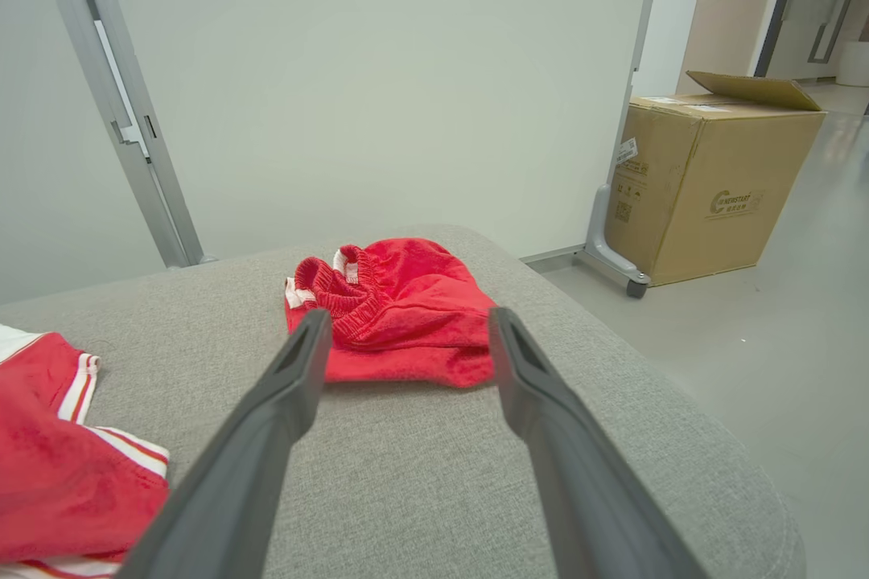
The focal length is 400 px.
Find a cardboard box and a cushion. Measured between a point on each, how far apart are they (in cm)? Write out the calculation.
Cardboard box: at (709, 177), depth ≈ 83.7 cm
Cushion: at (408, 440), depth ≈ 23.6 cm
Offset across the image ≈ 74.7 cm
Depth offset = 83.7 - 23.6 = 60.1 cm
Distance = √(offset across the image² + depth offset²) = √(74.7² + 60.1²) = 95.9 cm
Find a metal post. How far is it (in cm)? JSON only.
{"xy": [129, 137], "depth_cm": 58.5}
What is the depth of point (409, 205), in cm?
79.6
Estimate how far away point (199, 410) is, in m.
0.254
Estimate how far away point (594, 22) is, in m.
0.737
